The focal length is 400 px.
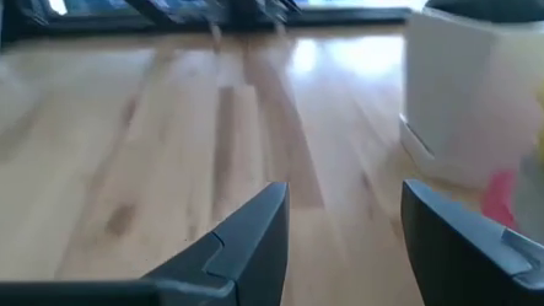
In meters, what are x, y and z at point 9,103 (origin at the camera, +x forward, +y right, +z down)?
(0.492, -0.307, -0.059)

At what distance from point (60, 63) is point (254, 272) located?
25.18 inches

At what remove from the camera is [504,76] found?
249 millimetres

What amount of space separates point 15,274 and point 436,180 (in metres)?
0.317

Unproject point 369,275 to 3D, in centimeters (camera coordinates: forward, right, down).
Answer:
(26.1, 6.4, 8.1)

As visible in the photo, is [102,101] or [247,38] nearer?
[102,101]

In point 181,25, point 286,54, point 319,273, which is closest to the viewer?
point 319,273

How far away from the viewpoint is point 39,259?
288 mm

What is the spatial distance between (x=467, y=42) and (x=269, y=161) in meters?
0.199

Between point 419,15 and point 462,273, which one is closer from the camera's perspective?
point 462,273

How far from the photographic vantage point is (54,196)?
13.58 inches

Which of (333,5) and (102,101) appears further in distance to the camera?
(333,5)

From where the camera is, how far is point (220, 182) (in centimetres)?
35.2

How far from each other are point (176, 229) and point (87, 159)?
141 millimetres

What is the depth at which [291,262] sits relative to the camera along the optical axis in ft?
0.902

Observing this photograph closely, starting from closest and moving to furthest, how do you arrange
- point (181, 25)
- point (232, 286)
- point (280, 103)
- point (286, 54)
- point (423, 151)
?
point (232, 286)
point (423, 151)
point (280, 103)
point (286, 54)
point (181, 25)

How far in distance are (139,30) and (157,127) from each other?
35.1 cm

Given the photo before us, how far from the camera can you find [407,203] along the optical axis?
0.328 feet

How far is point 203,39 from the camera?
69.0 centimetres

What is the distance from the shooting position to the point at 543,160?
0.608 feet

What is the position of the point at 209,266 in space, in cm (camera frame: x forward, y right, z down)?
(6.4, -0.9, 1.7)

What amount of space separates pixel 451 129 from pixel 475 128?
0.062 feet

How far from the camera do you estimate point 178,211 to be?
32.3cm
